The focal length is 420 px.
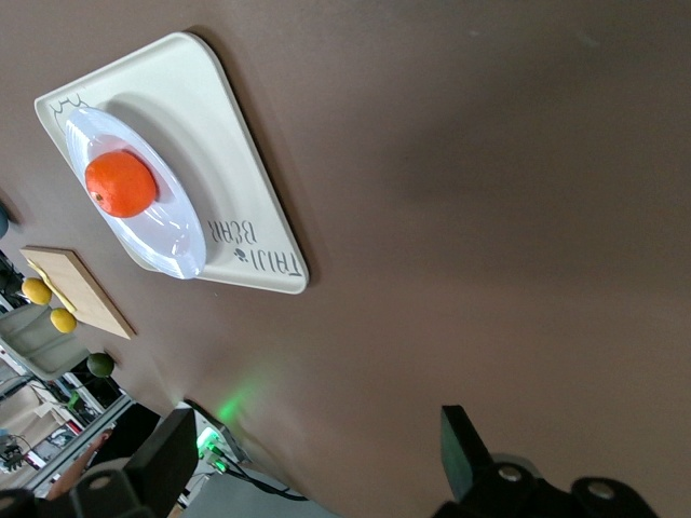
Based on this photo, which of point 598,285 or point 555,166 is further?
point 598,285

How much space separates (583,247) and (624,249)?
2.2 cm

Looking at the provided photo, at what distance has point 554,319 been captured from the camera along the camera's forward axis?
307mm

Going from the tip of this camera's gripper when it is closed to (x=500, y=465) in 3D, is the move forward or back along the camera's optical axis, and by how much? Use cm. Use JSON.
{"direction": "back", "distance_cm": 5.5}

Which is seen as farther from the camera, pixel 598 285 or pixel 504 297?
pixel 504 297

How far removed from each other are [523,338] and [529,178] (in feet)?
0.459

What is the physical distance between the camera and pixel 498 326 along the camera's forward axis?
34.2 centimetres

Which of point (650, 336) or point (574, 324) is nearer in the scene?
point (650, 336)

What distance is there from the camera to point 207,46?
13.01 inches

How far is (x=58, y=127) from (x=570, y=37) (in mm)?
618

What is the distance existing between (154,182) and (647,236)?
48.9cm

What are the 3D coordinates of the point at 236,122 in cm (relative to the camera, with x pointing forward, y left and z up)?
(35.4, 9.4, 11.8)

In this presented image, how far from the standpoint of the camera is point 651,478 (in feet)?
1.135

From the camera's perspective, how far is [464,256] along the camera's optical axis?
0.318 metres

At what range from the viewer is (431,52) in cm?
24.5

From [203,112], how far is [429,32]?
0.230m

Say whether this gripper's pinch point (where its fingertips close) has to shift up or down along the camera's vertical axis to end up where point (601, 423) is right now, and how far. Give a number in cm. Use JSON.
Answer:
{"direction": "down", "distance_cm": 7.4}

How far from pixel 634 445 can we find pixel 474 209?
238 mm

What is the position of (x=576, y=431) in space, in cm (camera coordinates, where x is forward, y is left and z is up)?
(36.2, -19.9, -14.9)

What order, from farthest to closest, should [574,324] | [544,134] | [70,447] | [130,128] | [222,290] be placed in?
[70,447]
[222,290]
[130,128]
[574,324]
[544,134]

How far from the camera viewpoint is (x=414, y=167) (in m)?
0.298

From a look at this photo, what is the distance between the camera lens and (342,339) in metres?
0.485

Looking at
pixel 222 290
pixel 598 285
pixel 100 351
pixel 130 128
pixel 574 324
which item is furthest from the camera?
pixel 100 351

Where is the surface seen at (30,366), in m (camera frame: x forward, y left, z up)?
(2.002, 1.535, -0.512)

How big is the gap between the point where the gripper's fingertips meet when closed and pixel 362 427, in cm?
46.7

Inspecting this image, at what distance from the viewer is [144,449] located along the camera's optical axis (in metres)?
0.120

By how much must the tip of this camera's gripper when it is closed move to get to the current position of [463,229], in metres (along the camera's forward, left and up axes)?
(0.141, -0.095, 0.083)
